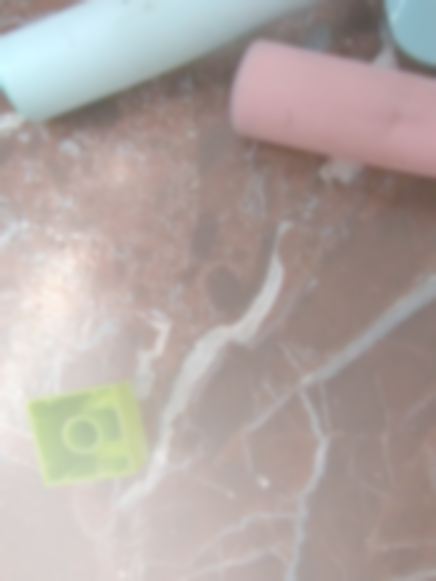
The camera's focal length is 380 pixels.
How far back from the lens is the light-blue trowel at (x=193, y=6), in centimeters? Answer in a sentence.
Measured from the camera, the light-blue trowel at (x=193, y=6) is 13.2 centimetres away.

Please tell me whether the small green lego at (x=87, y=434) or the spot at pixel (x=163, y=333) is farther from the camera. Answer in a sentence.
Seen from the camera, of the small green lego at (x=87, y=434) and the spot at pixel (x=163, y=333) the further one is the spot at pixel (x=163, y=333).

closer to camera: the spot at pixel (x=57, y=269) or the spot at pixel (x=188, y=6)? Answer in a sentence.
Between the spot at pixel (x=188, y=6) and the spot at pixel (x=57, y=269), the nearer to the camera turns out to be the spot at pixel (x=188, y=6).

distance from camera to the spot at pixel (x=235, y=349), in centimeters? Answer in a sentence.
The camera is separated from the spot at pixel (x=235, y=349) by 14.3 centimetres.

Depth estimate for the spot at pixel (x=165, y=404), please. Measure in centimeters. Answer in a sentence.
From where the picture was taken, the spot at pixel (x=165, y=404) is about 14.3 centimetres away.

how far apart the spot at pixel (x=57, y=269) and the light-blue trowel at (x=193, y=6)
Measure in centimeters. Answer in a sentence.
The direct distance between the spot at pixel (x=57, y=269) and the light-blue trowel at (x=193, y=6) works out to 9.3 centimetres.

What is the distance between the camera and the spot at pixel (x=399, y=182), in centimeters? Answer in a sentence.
The distance from the camera to the spot at pixel (x=399, y=182) is 14.7 centimetres.

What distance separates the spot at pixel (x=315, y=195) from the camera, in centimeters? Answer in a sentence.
Looking through the camera, the spot at pixel (x=315, y=195) is about 14.9 centimetres away.

